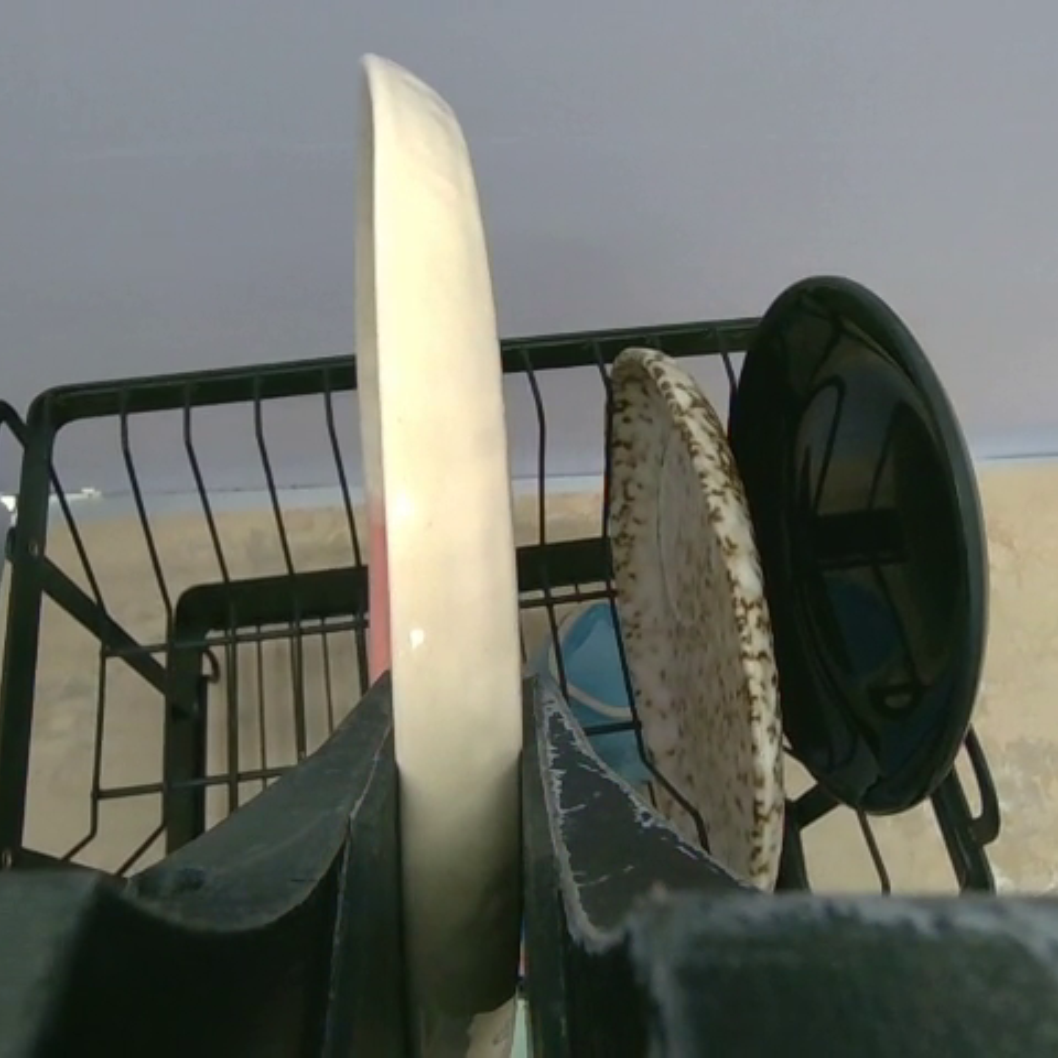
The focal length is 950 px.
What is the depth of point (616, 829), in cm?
8.5
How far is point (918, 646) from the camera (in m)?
0.231
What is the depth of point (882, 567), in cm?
24.3
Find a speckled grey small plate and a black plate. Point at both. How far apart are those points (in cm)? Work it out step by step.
Speckled grey small plate: pixel (688, 583), depth ~ 25.9 cm
Black plate: pixel (845, 428), depth ~ 25.4 cm
Difference across the image ~ 5.9 cm
Depth difference = 25.9 - 25.4 = 0.5 cm
Straight-line distance = sqrt(difference across the image**2 + depth difference**2) = sqrt(5.9**2 + 0.5**2) = 5.9 cm
